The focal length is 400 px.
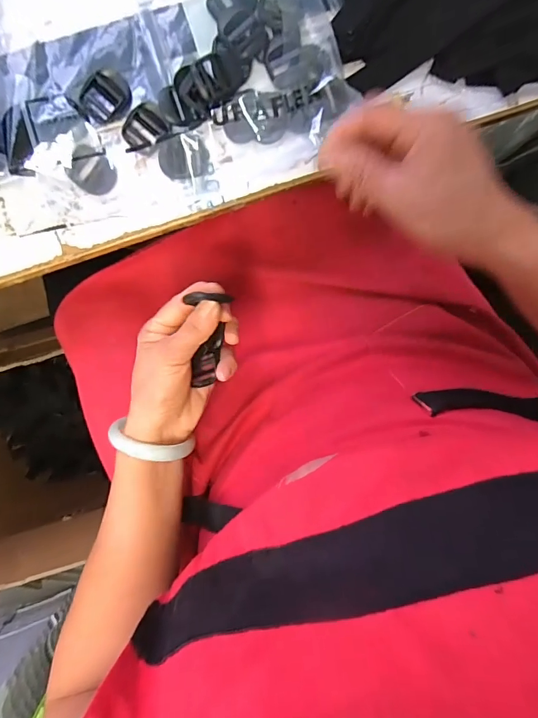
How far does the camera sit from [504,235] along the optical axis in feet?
0.798

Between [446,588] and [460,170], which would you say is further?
[460,170]

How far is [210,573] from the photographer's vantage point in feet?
0.845

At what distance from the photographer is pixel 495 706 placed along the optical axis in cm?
14.8

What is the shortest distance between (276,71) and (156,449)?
31.8 cm

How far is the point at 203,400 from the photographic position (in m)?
0.337

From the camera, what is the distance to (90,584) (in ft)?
1.045

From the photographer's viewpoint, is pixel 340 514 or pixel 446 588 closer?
pixel 446 588

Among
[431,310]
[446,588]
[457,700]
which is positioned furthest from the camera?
[431,310]

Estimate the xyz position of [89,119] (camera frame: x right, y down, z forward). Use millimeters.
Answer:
(-148, -197, 319)

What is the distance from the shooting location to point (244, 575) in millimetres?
245

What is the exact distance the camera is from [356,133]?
0.801ft

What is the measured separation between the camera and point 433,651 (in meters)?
0.169

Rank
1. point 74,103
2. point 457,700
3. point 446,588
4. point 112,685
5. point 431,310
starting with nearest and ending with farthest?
1. point 457,700
2. point 446,588
3. point 112,685
4. point 74,103
5. point 431,310

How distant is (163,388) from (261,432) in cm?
10.2

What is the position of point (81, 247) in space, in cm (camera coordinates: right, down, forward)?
(-16.0, -9.5, 33.6)

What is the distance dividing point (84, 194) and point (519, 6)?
14.61 inches

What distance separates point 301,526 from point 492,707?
11.3cm

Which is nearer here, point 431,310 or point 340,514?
point 340,514

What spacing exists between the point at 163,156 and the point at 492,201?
248 mm

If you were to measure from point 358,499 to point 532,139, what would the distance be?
2.341 ft

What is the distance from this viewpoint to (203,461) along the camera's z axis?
374 mm

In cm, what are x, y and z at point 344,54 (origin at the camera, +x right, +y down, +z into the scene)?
(5.9, -23.9, 30.7)
